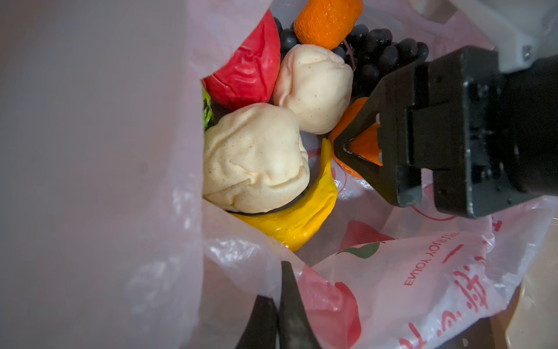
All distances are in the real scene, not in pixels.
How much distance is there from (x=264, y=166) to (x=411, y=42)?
6.73 inches

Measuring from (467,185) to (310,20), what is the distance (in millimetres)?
142

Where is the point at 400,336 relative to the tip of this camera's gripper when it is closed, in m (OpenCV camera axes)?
(0.062, 0.028, 0.004)

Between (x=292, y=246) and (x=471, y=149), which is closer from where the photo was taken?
(x=471, y=149)

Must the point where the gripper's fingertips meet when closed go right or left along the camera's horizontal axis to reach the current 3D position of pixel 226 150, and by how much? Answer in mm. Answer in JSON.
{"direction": "left", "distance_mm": 27}

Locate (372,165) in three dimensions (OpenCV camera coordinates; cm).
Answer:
(6.3, -0.1, 13.1)

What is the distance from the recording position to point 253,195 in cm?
10.5

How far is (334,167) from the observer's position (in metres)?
0.182

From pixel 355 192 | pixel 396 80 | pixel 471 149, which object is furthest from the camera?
pixel 355 192

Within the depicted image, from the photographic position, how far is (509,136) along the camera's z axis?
7.9cm

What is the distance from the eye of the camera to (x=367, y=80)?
0.601 ft

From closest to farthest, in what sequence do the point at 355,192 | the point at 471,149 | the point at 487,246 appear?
1. the point at 471,149
2. the point at 487,246
3. the point at 355,192

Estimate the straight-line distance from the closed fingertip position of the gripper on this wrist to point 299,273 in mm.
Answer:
13

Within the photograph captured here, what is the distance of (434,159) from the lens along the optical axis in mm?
89

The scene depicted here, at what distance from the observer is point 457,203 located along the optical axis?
83 millimetres

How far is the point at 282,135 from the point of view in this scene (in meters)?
0.109

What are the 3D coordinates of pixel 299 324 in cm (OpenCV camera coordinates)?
(0.7, 4.9, 6.5)

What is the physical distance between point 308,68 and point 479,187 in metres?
0.110

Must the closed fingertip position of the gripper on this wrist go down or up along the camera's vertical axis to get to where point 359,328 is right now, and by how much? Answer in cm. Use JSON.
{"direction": "down", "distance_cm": 2.6}

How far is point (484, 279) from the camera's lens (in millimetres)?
112

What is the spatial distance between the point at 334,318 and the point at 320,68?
0.459ft

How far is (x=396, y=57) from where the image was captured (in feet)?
0.554

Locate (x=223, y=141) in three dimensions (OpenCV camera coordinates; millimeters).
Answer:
(-30, -13, 106)

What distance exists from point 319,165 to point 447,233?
0.099 metres

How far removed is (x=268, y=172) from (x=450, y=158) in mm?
82

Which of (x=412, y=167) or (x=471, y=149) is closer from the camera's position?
(x=471, y=149)

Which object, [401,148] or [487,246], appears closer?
[401,148]
